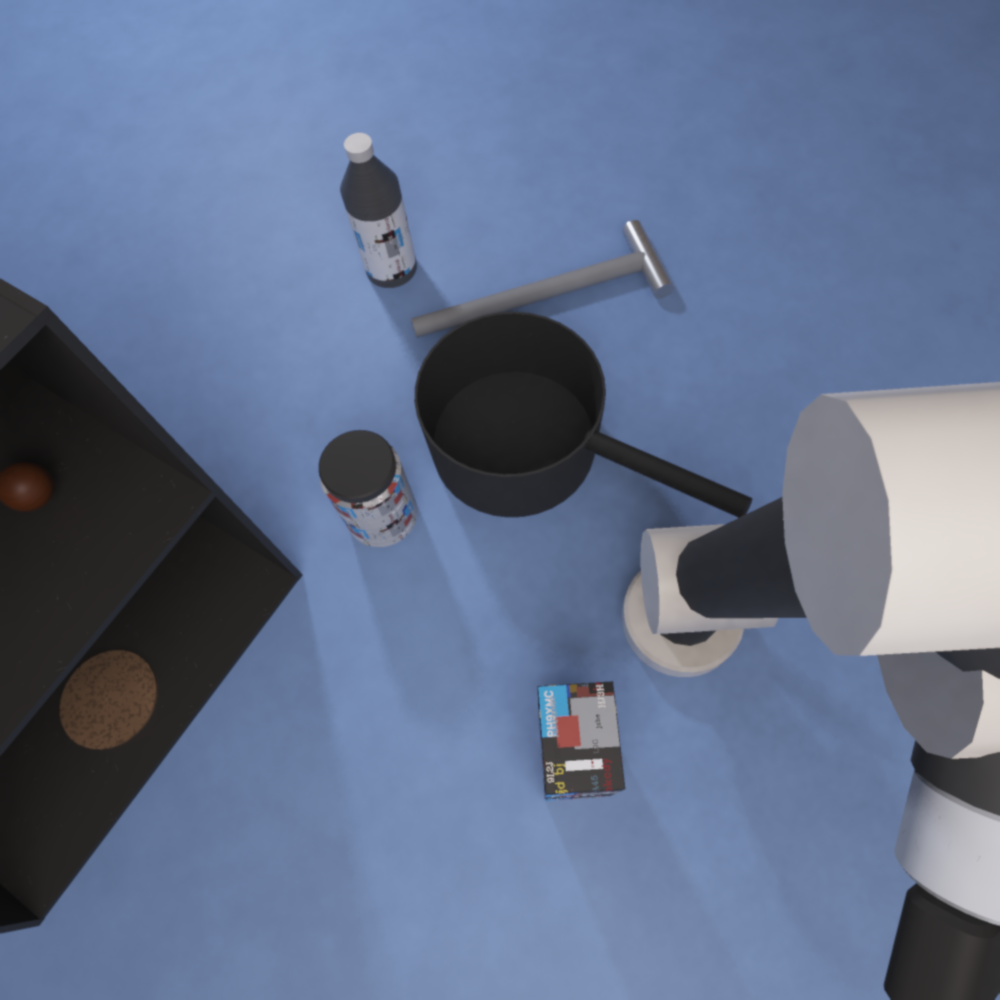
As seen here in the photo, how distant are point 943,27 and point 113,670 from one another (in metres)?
1.430

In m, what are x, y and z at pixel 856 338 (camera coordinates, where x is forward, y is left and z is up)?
(0.926, -0.436, 0.198)

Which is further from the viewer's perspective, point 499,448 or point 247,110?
point 247,110

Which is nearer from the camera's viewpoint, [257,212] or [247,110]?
[257,212]

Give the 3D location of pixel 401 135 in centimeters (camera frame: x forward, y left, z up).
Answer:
(110.2, 14.3, 53.0)

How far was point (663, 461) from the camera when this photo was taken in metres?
0.734

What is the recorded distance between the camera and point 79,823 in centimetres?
74.3

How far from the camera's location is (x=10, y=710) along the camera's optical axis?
0.556m

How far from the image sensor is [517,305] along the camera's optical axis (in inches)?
37.58

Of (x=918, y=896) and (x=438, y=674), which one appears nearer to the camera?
(x=918, y=896)

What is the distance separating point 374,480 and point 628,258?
464 millimetres

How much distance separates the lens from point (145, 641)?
813mm

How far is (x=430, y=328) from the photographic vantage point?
942 mm

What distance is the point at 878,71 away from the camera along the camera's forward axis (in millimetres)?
1104

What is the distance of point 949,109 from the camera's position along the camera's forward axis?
3.501 ft

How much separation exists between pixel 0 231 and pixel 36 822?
80.6 centimetres

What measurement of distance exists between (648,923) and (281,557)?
1.621ft
